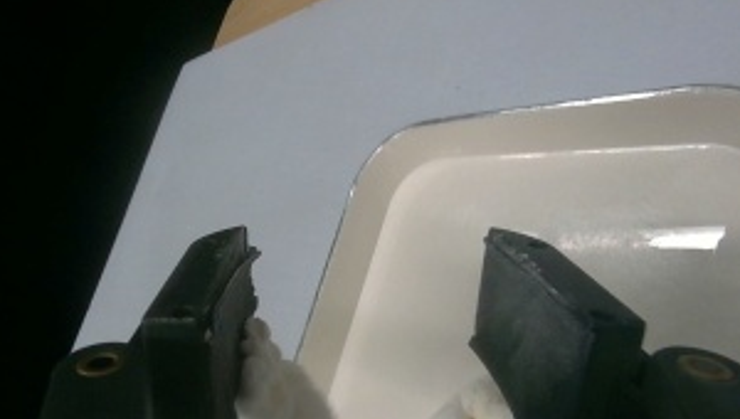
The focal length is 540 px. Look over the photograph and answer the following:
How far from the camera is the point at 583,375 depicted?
7.3 centimetres

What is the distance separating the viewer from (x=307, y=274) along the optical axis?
0.263 metres

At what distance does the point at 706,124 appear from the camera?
157 mm

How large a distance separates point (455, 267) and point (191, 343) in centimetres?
14.4

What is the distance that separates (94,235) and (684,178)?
941 millimetres

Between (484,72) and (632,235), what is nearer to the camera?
(632,235)

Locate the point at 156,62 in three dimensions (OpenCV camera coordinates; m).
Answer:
(-0.389, -0.268, 0.957)

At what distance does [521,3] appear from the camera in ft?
0.780

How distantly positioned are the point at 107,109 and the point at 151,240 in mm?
610

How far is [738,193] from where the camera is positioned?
15.1 cm

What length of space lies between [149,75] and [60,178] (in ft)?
0.797

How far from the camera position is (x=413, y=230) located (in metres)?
0.225

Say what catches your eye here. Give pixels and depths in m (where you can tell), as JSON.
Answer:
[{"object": "fluffy cotton tuft", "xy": [284, 405]}, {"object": "tray floor", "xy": [590, 208], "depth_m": 0.178}]

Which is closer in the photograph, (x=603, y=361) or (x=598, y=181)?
(x=603, y=361)

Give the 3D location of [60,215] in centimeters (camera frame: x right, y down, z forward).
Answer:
(-53.4, 0.9, 87.3)

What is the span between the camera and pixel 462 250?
0.671 ft

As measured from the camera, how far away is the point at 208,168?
15.32 inches

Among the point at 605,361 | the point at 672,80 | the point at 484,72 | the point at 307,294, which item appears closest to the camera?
the point at 605,361
